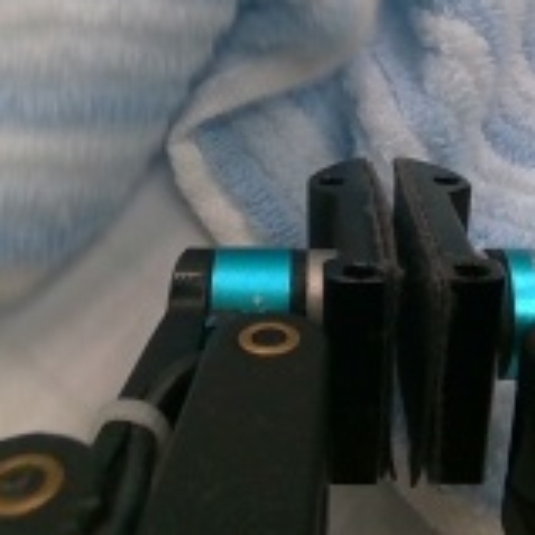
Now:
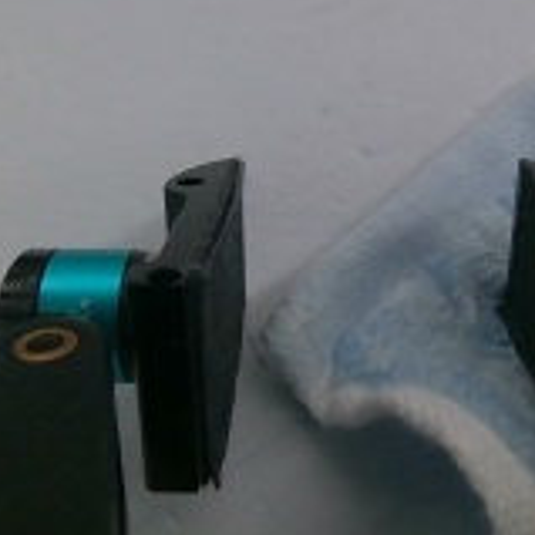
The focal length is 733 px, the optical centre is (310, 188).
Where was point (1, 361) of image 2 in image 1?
on the gripper
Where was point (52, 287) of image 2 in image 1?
on the gripper
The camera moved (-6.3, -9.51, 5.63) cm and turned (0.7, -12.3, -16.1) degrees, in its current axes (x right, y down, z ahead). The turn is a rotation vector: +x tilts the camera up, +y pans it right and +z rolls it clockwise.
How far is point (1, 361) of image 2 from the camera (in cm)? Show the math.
Same point in image 1: it moves with the camera, so can't triangulate
Depth by eye: about 6.6 cm
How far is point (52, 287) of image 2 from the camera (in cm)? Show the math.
Same point in image 1: it moves with the camera, so can't triangulate
Depth by eye: about 7.8 cm
